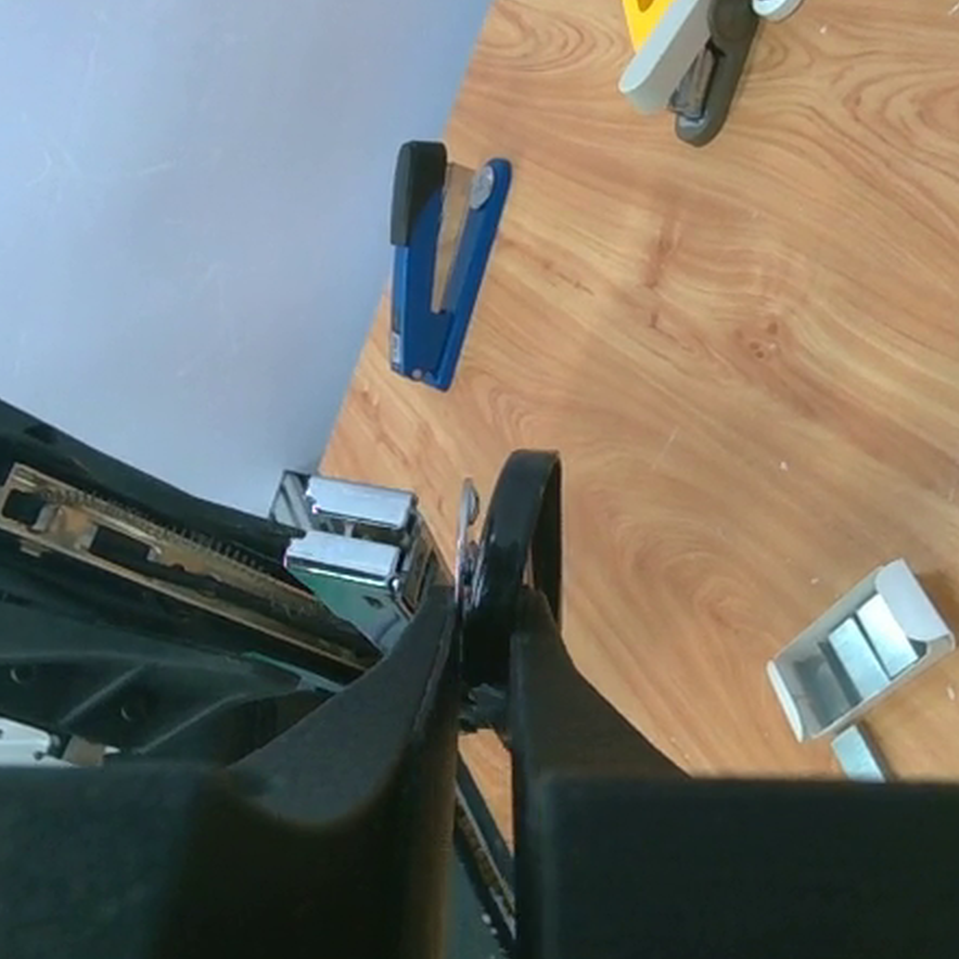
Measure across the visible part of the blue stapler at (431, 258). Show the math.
Actual size ≈ 14.4 cm
Edges: (401, 375), (455, 167)
Apparent size = √((455 - 401)² + (375 - 167)²) = 215 px
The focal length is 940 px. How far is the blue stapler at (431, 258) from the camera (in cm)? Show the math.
Depth = focal length · actual size / apparent size = 940 · 14.4 / 215 = 63.0 cm
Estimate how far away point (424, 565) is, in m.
0.151
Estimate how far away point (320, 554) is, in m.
0.146
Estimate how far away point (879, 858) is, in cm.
3.1
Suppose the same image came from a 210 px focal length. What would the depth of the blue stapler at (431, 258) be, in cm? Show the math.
Depth = focal length · actual size / apparent size = 210 · 14.4 / 215 = 14.1 cm
